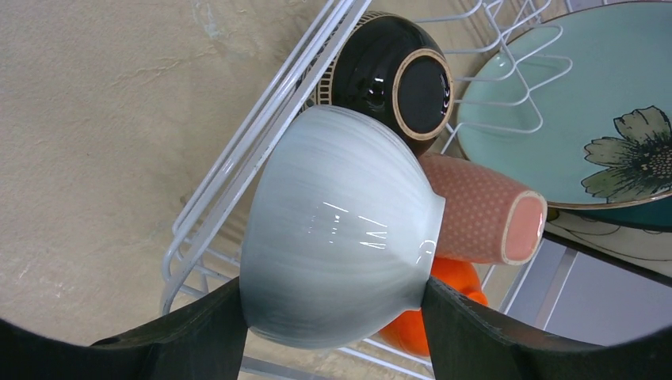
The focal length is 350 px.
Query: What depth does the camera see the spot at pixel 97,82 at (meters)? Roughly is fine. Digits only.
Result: 0.19
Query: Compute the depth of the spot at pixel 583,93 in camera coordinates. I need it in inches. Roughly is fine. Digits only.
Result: 11
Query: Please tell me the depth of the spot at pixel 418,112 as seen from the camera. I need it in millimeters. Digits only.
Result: 204
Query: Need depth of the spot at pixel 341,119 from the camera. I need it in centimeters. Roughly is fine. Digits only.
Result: 13
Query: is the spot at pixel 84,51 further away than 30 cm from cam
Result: no
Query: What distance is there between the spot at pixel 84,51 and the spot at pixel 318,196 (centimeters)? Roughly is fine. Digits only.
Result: 16
